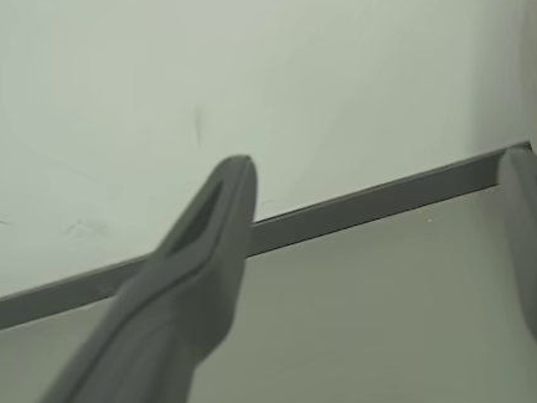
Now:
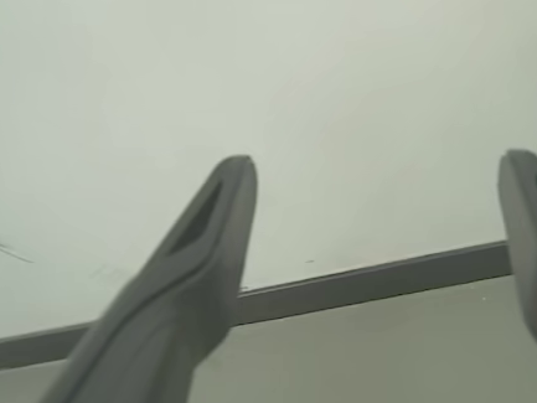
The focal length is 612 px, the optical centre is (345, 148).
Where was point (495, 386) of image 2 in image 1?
[442, 292]
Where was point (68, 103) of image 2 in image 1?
[33, 65]
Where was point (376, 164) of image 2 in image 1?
[323, 103]
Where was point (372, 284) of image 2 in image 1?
[329, 217]
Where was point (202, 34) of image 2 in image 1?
out of view
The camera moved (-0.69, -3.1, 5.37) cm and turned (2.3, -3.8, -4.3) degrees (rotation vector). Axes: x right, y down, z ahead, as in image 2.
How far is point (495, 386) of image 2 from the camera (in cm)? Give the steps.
Same point in image 1: (442, 292)
Lens distortion: small
Without the rotation = (442, 292) rotated by (-2.3, 3.8, 4.3) degrees = (473, 329)
Disparity in y = 329 - 386 = -57 px
Pixels from centre = 329 - 148 = 181 px
Depth = (focal length * move down - pixels from centre * move ahead) / disparity = (612 * (-3.1) - 181 * 5.37) / (-57) = (-1897.2 - 971.97) / (-57) = -2869.17 / (-57) = 50.3 cm
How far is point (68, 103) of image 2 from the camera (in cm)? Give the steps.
Same point in image 1: (33, 65)
Lens distortion: small
Without the rotation = (33, 65) rotated by (-2.3, 3.8, 4.3) degrees = (90, 71)
Disparity in y = 71 - 103 = -32 px
Pixels from centre = 71 - 148 = -77 px
Depth = (focal length * move down - pixels from centre * move ahead) / disparity = (612 * (-3.1) - (-77) * 5.37) / (-32) = (-1897.2 - (-413.49)) / (-32) = -1483.71 / (-32) = 46.4 cm
